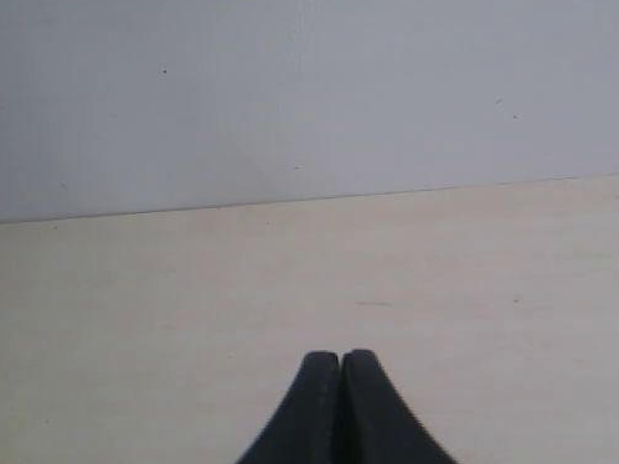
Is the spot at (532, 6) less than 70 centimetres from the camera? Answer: Yep
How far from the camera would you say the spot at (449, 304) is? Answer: Roughly 52.0 centimetres.
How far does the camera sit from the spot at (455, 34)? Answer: Its depth is about 49.8 centimetres.
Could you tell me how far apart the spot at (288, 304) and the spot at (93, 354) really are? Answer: Just about 17.7 centimetres.
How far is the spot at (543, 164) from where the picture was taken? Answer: 58.8 centimetres.
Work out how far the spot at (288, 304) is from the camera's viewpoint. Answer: 55.3 centimetres from the camera.
